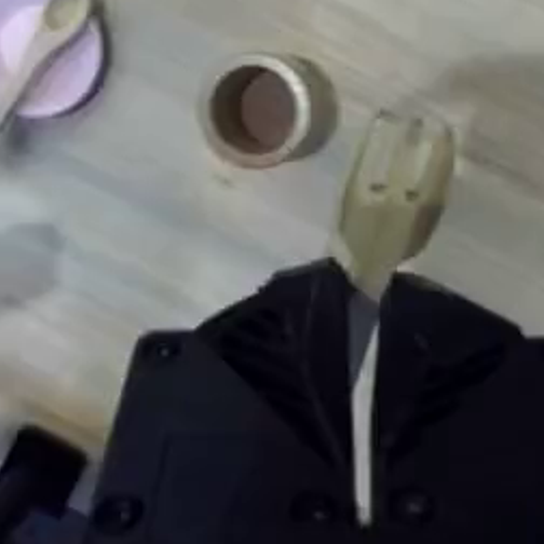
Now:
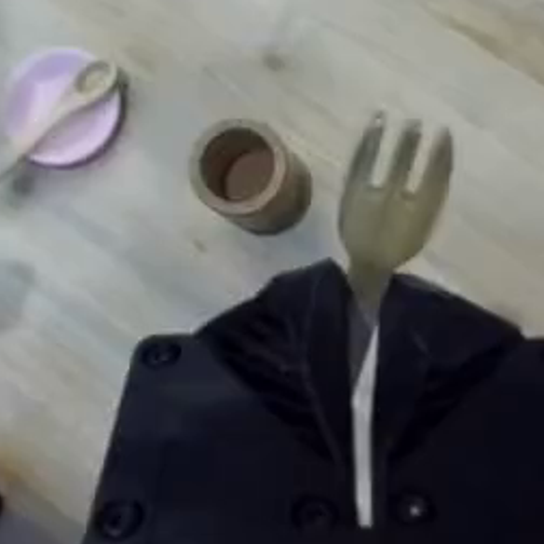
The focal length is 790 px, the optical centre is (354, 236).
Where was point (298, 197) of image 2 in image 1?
[326, 116]
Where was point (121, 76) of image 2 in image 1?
[95, 0]
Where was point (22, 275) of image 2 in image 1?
[43, 239]
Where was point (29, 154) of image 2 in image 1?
[15, 108]
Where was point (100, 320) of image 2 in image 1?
[135, 273]
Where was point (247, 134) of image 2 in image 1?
[257, 66]
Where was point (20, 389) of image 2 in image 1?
[75, 352]
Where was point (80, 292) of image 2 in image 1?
[110, 247]
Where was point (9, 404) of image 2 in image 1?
[68, 367]
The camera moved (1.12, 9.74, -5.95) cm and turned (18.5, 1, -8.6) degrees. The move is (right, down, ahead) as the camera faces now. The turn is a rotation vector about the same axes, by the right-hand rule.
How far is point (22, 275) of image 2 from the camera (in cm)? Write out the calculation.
In image 1: (43, 239)
Lens distortion: small
With the camera's turn undone = (43, 239) rotated by (-18.5, -1, 8.6) degrees = (-4, 452)
Parallax in y = 452 − 275 = 177 px
Pixels from centre = 452 − 236 = 216 px
Depth = (focal length × move down − pixels from centre × move ahead) / parallax = (790 × 9.74 − 216 × (-5.95)) / 177 = (7694.6 − (-1285.2)) / 177 = 8979.8 / 177 = 50.7 cm
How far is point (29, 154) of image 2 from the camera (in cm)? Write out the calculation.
In image 1: (15, 108)
Lens distortion: small
With the camera's turn undone = (15, 108) rotated by (-18.5, -1, 8.6) degrees = (6, 314)
Parallax in y = 314 − 154 = 160 px
Pixels from centre = 314 − 236 = 78 px
Depth = (focal length × move down − pixels from centre × move ahead) / parallax = (790 × 9.74 − 78 × (-5.95)) / 160 = (7694.6 − (-464.1)) / 160 = 8158.7 / 160 = 51.0 cm
